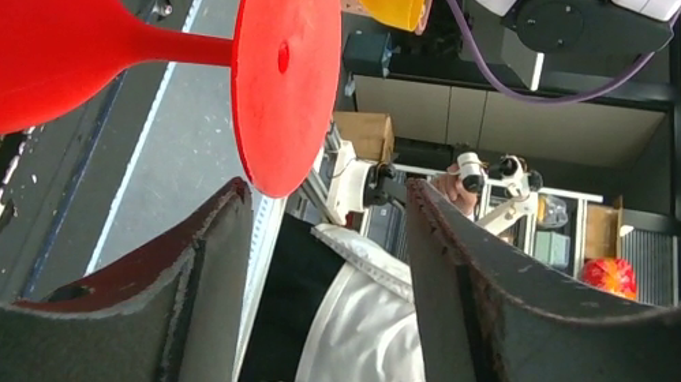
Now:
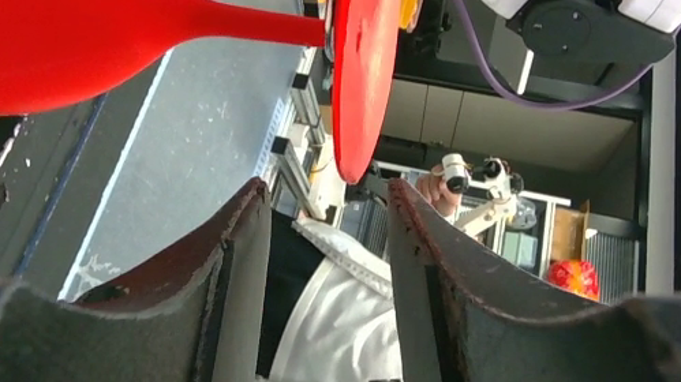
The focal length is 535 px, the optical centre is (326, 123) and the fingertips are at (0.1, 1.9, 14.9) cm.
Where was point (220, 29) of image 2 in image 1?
[158, 52]
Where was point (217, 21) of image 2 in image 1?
[156, 45]
